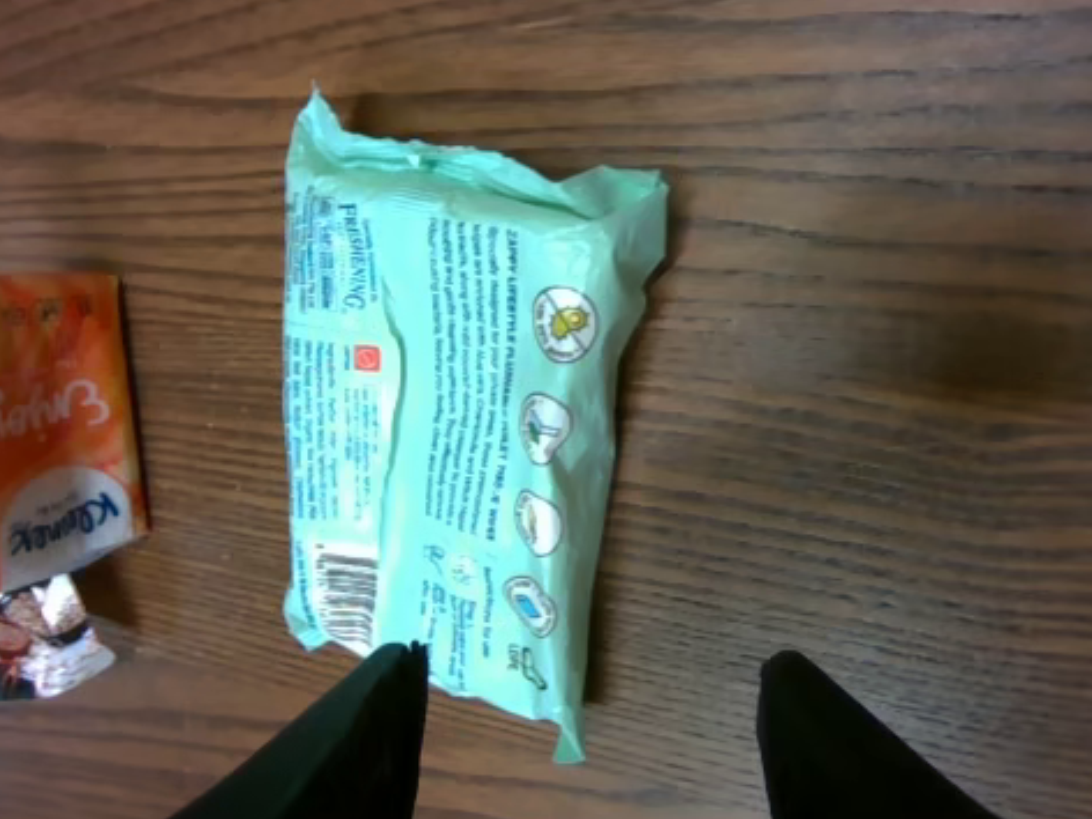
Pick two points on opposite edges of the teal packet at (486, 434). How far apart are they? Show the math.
True size ~ 6.8 cm
Edge pixels: (286, 403), (612, 455)
Apparent size = sqrt((612 - 286)**2 + (455 - 403)**2) = 330 px
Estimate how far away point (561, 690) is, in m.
0.149
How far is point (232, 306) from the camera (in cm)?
18.6
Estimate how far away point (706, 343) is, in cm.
14.4
